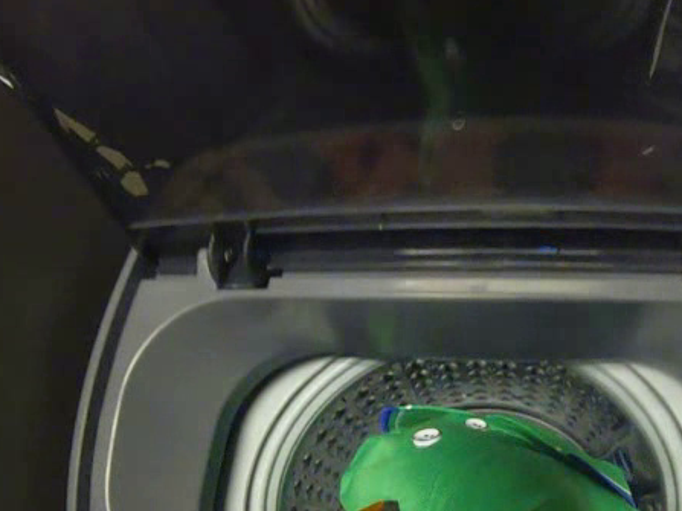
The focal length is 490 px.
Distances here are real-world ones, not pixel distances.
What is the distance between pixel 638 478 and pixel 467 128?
0.214 meters

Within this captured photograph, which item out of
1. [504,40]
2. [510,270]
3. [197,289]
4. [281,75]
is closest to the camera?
[504,40]

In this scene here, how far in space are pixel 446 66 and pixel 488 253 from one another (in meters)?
0.096

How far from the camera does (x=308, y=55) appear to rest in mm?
161

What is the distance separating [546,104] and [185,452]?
0.248m

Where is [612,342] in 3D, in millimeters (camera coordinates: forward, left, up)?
(203, -127, -46)

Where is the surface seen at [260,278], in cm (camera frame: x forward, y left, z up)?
(23.2, 3.9, -1.2)

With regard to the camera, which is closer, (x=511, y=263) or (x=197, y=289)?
(x=511, y=263)

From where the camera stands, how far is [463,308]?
20.6cm

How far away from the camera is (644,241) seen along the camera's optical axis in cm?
18.3

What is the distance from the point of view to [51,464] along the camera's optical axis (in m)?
0.209

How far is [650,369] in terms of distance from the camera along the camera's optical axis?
0.699 ft

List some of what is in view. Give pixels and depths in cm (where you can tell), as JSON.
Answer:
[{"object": "drum", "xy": [296, 459], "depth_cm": 25.0}, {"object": "green garment", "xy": [479, 490]}]

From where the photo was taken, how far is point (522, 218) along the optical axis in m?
0.195

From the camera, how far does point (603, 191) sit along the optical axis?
0.175 m

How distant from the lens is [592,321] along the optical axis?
19.2cm

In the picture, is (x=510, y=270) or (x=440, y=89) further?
(x=510, y=270)

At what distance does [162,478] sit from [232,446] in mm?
56
